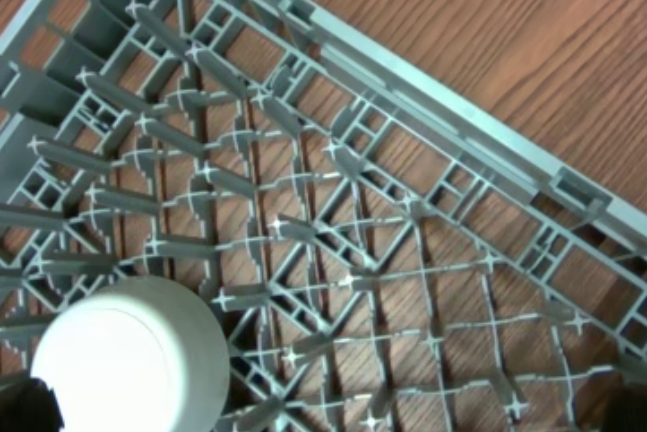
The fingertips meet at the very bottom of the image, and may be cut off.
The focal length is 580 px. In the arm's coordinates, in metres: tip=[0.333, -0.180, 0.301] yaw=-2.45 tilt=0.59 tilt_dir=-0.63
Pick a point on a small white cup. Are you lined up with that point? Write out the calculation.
Small white cup: at (129, 361)
Spot straight below the gripper: (403, 312)
Gap right in the picture ≈ -0.150 m
Gap up in the picture ≈ -0.026 m
Picture right, in the arm's axes = (cos(yaw), sin(yaw)) = (cos(-2.45), sin(-2.45)) = (-0.770, -0.638)
Picture up, in the arm's axes = (-sin(yaw), cos(yaw)) = (0.638, -0.770)
Move = gap right × picture right + gap up × picture up = -0.150 × (-0.770, -0.638) + (-0.026) × (0.638, -0.770) = (0.099, 0.116) m
New position = tip + move = (0.333, -0.180) + (0.099, 0.116) = (0.432, -0.064) m
Length of the move = √(0.099² + 0.116²) = 0.153 m
Lined up (within 0.02 m)? 0.153 ≥ 0.02, so no
